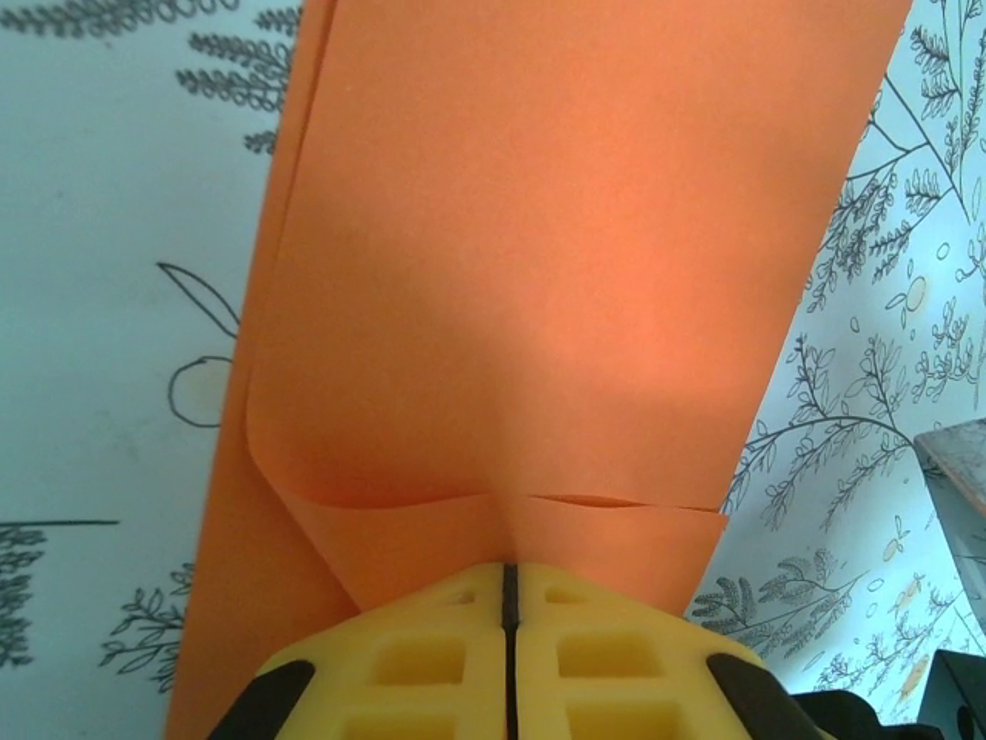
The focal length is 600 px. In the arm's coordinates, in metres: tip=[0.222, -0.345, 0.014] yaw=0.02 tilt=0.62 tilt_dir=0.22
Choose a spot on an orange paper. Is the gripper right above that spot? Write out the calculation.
Orange paper: at (570, 309)
Spot straight below the gripper: (503, 584)
Error right in the image ~ 0.012 m
Error up in the image ~ 0.043 m
Image right, in the arm's axes = (cos(yaw), sin(yaw)) = (cos(0.02), sin(0.02)) = (1.000, 0.020)
Image up, in the arm's axes = (-sin(yaw), cos(yaw)) = (-0.020, 1.000)
Move = error right * image right + error up * image up = 0.012 * (1.000, 0.020) + 0.043 * (-0.020, 1.000) = (0.011, 0.043) m
New position = tip + move = (0.222, -0.345) + (0.011, 0.043) = (0.233, -0.302) m
Distance to move = sqrt(0.011**2 + 0.043**2) = 0.044 m
Lined up (within 0.02 m)? 0.044 >= 0.02, so no
